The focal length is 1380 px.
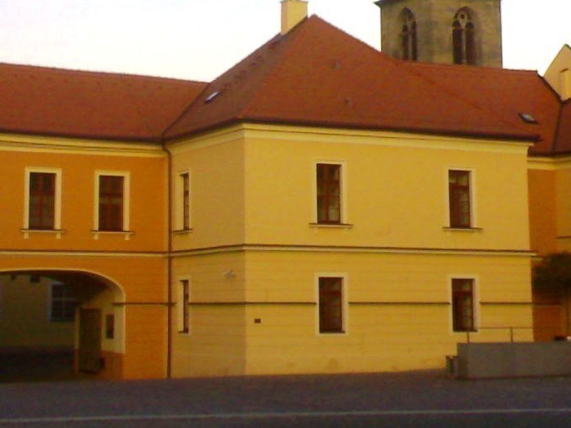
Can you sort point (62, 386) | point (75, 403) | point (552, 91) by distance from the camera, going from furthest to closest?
1. point (552, 91)
2. point (62, 386)
3. point (75, 403)

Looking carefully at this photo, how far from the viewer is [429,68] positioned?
164 ft

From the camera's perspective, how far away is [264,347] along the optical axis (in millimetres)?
37421

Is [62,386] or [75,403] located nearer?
[75,403]

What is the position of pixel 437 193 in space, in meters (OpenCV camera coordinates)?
(4.47, -0.61, 40.69)

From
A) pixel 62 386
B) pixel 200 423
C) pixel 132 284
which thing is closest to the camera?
pixel 200 423

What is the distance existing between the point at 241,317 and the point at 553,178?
1540 cm

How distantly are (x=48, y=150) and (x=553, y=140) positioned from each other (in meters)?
18.2

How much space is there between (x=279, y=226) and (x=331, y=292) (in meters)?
2.48

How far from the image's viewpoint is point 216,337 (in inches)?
1530

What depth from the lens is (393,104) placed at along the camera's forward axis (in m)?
40.7

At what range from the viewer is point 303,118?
3858cm

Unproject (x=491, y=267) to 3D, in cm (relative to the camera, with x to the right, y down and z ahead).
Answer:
(613, 157, 4153)

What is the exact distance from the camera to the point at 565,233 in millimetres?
47345

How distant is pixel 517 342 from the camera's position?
36951 millimetres

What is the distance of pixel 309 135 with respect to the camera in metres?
38.8

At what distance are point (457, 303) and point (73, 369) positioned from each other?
1288 centimetres

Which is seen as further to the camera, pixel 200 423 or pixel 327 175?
pixel 327 175

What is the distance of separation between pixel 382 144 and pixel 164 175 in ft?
23.8

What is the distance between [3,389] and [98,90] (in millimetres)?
13522

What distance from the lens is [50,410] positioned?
25.6 metres

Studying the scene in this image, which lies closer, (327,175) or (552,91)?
(327,175)

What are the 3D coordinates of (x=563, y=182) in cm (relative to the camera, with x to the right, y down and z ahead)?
(958, -109, 4776)
